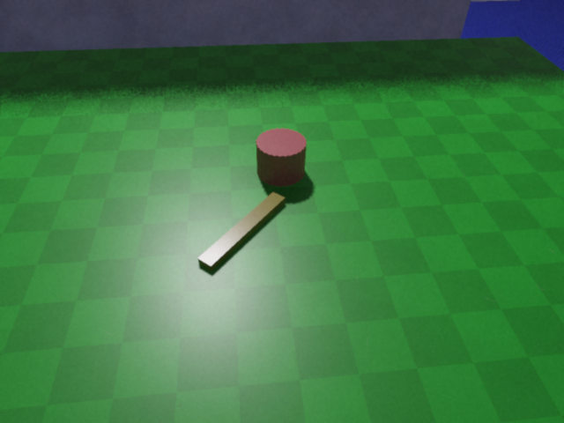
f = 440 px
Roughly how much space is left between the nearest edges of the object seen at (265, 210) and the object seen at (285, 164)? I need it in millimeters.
14

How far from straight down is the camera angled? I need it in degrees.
48

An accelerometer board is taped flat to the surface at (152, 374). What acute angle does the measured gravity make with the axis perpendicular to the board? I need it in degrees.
0

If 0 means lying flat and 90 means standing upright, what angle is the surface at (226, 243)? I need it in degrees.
1

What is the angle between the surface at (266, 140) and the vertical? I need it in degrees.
90

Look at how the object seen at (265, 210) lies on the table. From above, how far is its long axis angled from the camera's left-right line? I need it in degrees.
55

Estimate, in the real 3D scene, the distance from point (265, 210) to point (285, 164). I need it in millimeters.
41

